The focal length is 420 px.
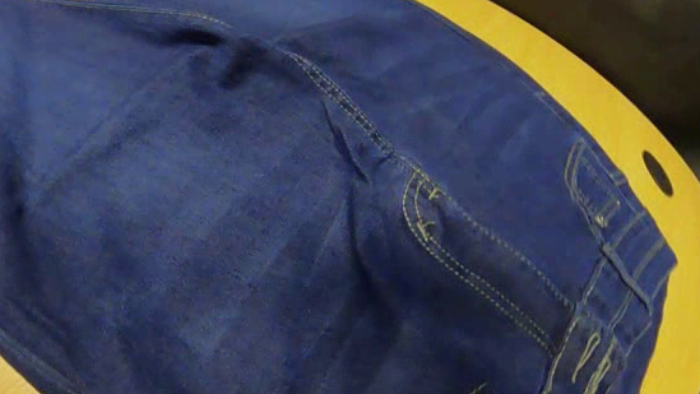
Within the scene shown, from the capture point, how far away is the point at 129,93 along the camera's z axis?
0.179 m

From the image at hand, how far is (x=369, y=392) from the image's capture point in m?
0.139

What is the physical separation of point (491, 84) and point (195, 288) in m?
0.249

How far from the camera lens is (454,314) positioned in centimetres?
16.7

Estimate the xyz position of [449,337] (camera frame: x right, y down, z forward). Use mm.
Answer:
(45, 63, 161)

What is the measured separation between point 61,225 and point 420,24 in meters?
0.286

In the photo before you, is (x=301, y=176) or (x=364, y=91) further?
(x=364, y=91)

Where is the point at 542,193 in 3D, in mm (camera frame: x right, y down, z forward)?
(118, -9, 228)

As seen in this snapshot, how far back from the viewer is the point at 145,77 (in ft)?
0.614

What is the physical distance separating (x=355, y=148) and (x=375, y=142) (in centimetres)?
1.2

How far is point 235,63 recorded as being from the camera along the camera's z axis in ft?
0.668

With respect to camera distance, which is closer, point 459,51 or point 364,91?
point 364,91

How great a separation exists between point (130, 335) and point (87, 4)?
25.4 centimetres

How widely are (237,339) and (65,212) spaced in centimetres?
9.5

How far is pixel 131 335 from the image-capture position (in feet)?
0.402

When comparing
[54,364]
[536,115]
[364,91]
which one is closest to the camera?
[54,364]

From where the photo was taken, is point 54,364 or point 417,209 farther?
point 417,209

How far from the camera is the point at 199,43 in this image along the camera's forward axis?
208mm

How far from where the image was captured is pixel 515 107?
0.878 ft

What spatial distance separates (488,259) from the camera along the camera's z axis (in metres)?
0.182

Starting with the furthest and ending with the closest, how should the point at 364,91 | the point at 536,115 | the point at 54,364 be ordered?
the point at 536,115
the point at 364,91
the point at 54,364

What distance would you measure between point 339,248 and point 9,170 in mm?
157

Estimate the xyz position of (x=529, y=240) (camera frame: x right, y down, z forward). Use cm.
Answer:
(9.7, 2.0, 20.2)
